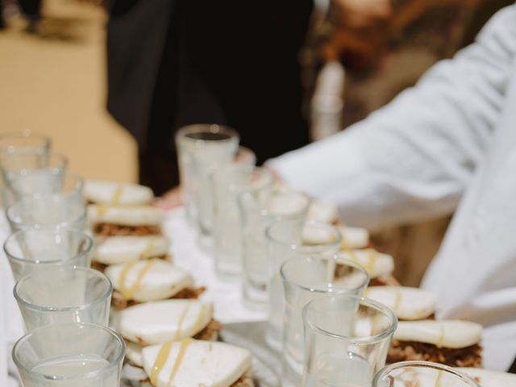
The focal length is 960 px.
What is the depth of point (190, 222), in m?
0.753
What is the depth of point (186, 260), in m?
0.692
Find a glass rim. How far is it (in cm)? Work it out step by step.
Pixel: (71, 324)
Edges: (11, 352), (125, 347)
Span in the image = sqrt((125 - 11)^2 + (352 - 347)^2) = 114 px
True span: about 5.5 cm
Distance = focal length * true span / span in the image = 960 * 5.5 / 114 = 46.3 cm
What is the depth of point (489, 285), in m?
0.655
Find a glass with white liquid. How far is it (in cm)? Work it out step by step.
Pixel: (285, 251)
Edges: (267, 343), (309, 222)
Span in the image = sqrt((309 - 267)^2 + (343 - 222)^2) = 128 px
True span: about 7.8 cm
Distance = focal length * true span / span in the image = 960 * 7.8 / 128 = 58.5 cm
